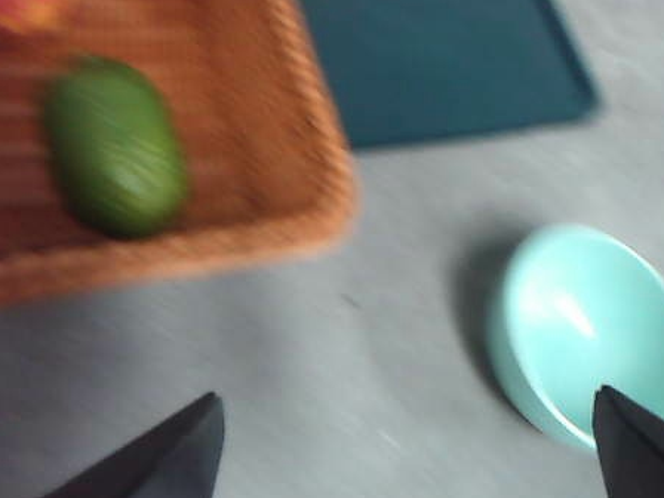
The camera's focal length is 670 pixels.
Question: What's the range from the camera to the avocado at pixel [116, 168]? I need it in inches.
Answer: roughly 10.6 inches

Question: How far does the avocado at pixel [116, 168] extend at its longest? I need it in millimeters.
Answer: roughly 81 millimeters

